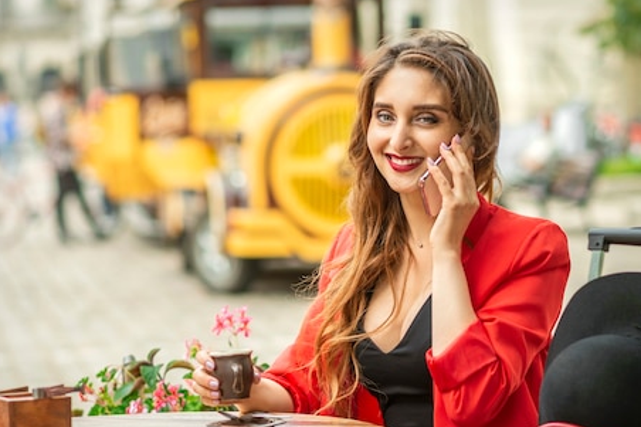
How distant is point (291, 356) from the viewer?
3.92 m

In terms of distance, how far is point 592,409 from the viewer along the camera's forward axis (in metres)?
3.30

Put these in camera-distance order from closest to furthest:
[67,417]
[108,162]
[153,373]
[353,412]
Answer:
[67,417] → [353,412] → [153,373] → [108,162]

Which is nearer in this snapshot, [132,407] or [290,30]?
[132,407]

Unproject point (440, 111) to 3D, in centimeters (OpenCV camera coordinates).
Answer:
(26, -22, 373)

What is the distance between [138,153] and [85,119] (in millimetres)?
4817

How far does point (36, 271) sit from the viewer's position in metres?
17.6

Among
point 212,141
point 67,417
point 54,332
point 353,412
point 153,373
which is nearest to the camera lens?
point 67,417

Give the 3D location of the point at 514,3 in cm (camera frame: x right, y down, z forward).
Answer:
(518, -561, 4567)

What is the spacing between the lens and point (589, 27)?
18960 millimetres

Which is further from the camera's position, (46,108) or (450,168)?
(46,108)

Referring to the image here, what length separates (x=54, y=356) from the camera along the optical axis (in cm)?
1097

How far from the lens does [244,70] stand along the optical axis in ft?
54.7

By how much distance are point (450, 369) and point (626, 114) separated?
134ft

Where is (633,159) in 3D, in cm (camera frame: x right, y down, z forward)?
(524, -90, 2854)

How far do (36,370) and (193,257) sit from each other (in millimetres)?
5241

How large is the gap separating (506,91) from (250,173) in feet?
106

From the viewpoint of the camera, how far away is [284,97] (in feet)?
47.2

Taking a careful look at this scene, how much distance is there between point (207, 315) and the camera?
1312cm

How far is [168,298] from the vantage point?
14.4 metres

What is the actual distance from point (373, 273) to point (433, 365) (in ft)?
1.49

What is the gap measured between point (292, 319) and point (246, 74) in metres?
4.67
